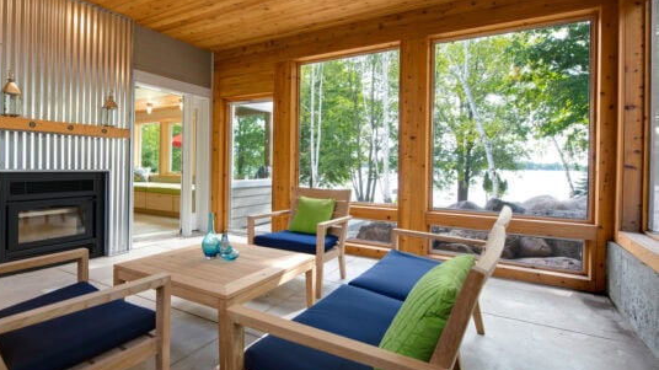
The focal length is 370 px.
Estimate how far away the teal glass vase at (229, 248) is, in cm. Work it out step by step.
Endpoints: (221, 234), (236, 259)
Real size: about 20.5 cm
Apparent size = sqrt((236 - 221)^2 + (259 - 234)^2) = 29 px
Distance from the camera = focal length * real size / apparent size = 370 * 20.5 / 29 = 261.6 cm
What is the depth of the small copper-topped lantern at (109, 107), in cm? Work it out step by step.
Endpoints: (110, 92), (104, 126)
Real size: about 38.4 cm
Apparent size = sqrt((110 - 104)^2 + (126 - 92)^2) = 35 px
Distance from the camera = focal length * real size / apparent size = 370 * 38.4 / 35 = 405.9 cm
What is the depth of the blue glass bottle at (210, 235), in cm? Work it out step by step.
Endpoints: (213, 213), (208, 258)
Real size: about 32.1 cm
Apparent size = sqrt((213 - 208)^2 + (258 - 213)^2) = 45 px
Distance from the camera = focal length * real size / apparent size = 370 * 32.1 / 45 = 263.9 cm
